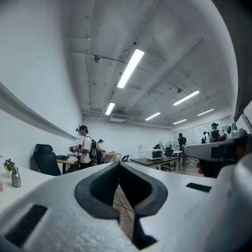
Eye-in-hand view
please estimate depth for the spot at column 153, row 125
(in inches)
243.9

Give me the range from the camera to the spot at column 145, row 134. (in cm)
606.0

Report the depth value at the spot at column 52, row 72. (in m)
0.782

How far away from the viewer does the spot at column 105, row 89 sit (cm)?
292.4

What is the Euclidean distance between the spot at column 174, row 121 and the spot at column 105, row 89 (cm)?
682.5

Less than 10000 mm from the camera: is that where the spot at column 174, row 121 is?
yes

